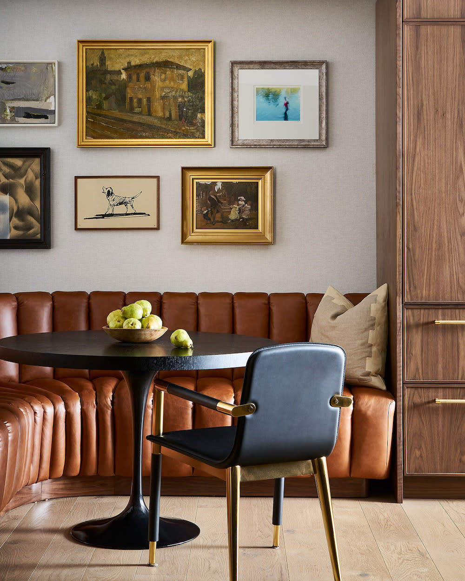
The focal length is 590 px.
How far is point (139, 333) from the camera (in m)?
2.211
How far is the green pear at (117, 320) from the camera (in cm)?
222.5
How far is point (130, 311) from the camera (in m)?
2.234
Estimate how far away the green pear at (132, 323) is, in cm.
219.1
